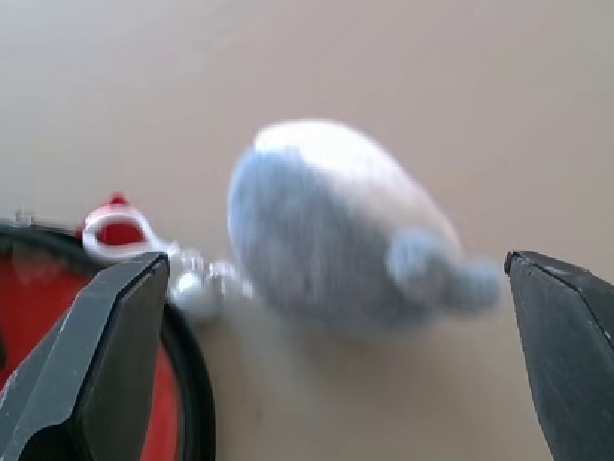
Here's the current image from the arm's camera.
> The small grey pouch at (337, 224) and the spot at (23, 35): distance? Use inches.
9.1 inches
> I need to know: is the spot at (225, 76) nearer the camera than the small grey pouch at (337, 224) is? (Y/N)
N
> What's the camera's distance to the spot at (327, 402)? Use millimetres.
219 millimetres
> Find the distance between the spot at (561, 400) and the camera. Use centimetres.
9.3 centimetres
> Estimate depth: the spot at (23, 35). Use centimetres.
30.5 centimetres
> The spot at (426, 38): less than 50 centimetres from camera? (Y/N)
Y
